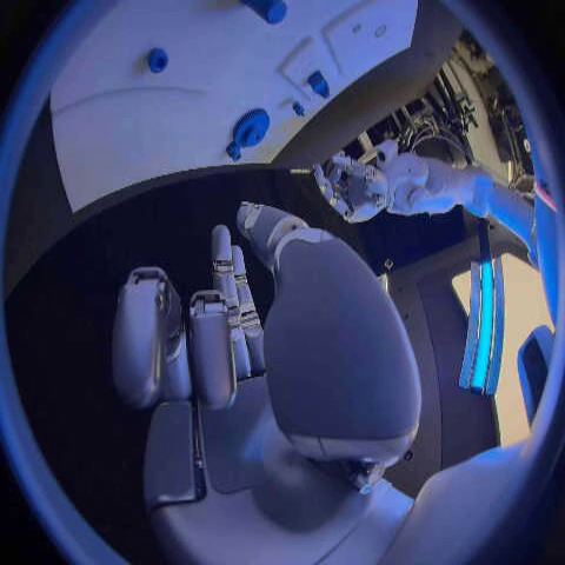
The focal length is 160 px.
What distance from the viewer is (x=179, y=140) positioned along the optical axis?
135 millimetres

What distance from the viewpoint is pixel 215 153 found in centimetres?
20.2

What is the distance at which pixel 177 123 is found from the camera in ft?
0.370

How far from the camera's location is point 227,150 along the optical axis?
20.7 cm

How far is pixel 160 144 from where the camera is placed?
0.390 ft

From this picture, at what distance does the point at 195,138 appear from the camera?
15.0 cm

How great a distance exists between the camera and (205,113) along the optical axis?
0.127m
